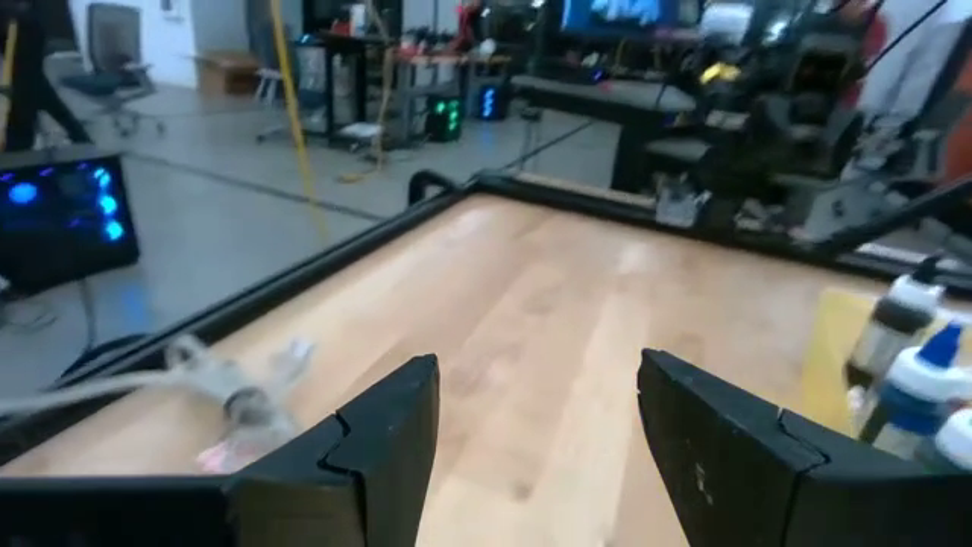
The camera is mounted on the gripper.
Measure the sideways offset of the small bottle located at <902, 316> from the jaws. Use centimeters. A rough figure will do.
Right 30 centimeters.
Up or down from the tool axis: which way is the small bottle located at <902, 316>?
Down.
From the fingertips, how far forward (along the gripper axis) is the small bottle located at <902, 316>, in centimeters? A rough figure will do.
24 centimeters.
